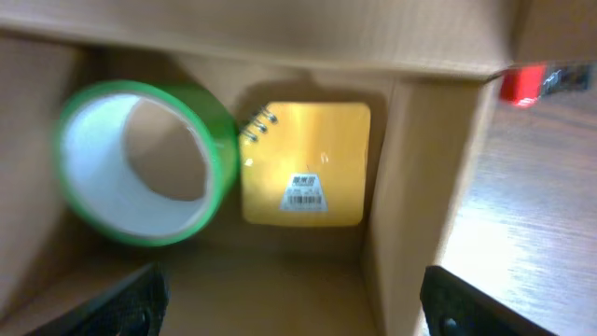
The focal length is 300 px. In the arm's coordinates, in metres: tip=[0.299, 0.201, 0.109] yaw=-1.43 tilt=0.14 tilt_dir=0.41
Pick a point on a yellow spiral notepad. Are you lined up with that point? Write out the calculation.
Yellow spiral notepad: at (303, 139)
Going straight down, the gripper lands at: (302, 176)
Offset right in the picture ≈ 0.000 m
Offset up in the picture ≈ 0.024 m
Picture right, in the arm's axes = (cos(yaw), sin(yaw)) = (cos(-1.43), sin(-1.43)) = (0.140, -0.990)
Picture up, in the arm's axes = (-sin(yaw), cos(yaw)) = (0.990, 0.140)
Move = offset right · picture right + offset up · picture up = 0.000 · (0.140, -0.990) + 0.024 · (0.990, 0.140) = (0.024, 0.003) m
Goal = tip + move = (0.299, 0.201) + (0.024, 0.003) = (0.323, 0.204) m
Distance to move = √(0.024² + 0.003²) = 0.024 m
Lined up (within 0.02 m)? 0.024 ≥ 0.02, so no
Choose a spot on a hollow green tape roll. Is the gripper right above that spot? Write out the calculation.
Hollow green tape roll: at (144, 218)
Going straight down, the gripper lands at: (302, 176)
Offset right in the picture ≈ -0.096 m
Offset up in the picture ≈ -0.023 m
Picture right, in the arm's axes = (cos(yaw), sin(yaw)) = (cos(-1.43), sin(-1.43)) = (0.140, -0.990)
Picture up, in the arm's axes = (-sin(yaw), cos(yaw)) = (0.990, 0.140)
Move = offset right · picture right + offset up · picture up = -0.096 · (0.140, -0.990) + (-0.023) · (0.990, 0.140) = (-0.036, 0.092) m
Goal = tip + move = (0.299, 0.201) + (-0.036, 0.092) = (0.263, 0.293) m
Distance to move = √((-0.036)² + 0.092²) = 0.099 m
Lined up (within 0.02 m)? 0.099 ≥ 0.02, so no
